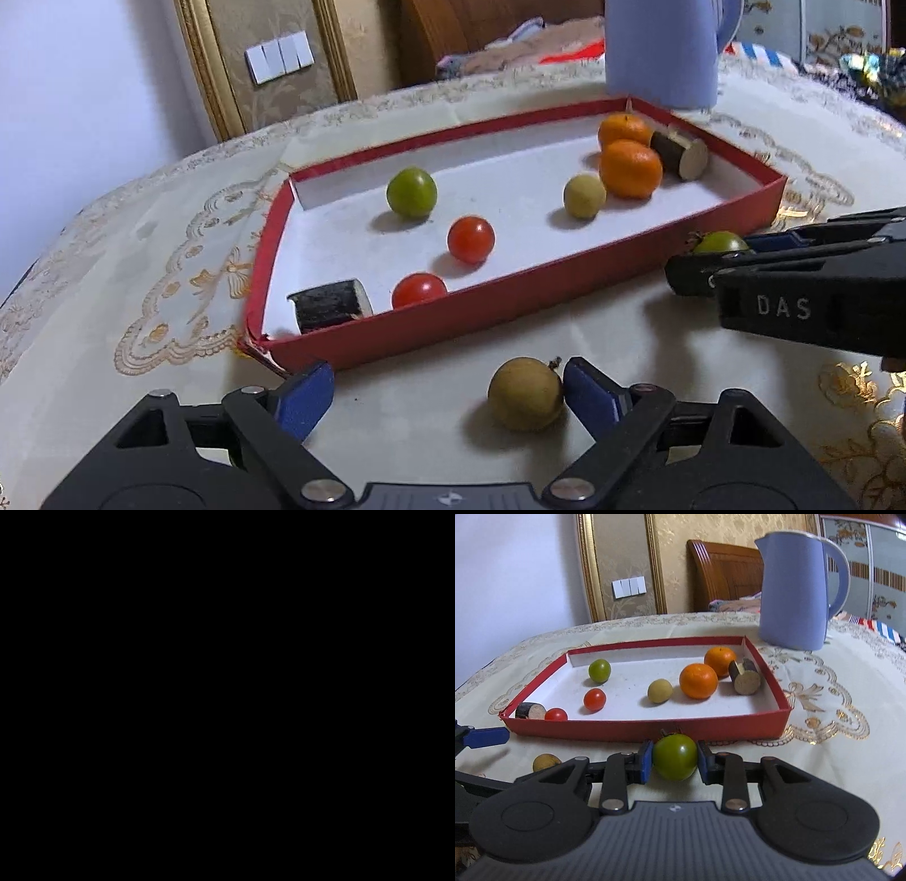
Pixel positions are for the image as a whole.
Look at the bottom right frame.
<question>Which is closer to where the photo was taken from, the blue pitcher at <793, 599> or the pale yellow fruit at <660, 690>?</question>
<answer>the pale yellow fruit</answer>
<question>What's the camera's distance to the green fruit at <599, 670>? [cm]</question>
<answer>approx. 28 centimeters</answer>
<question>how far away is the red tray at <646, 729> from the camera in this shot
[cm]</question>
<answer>approx. 18 centimeters</answer>
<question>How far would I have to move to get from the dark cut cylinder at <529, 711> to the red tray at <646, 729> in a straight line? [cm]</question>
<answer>approx. 14 centimeters</answer>
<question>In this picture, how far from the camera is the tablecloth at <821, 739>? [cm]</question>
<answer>approx. 16 centimeters</answer>
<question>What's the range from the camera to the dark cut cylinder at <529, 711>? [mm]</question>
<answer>approx. 197 millimeters</answer>
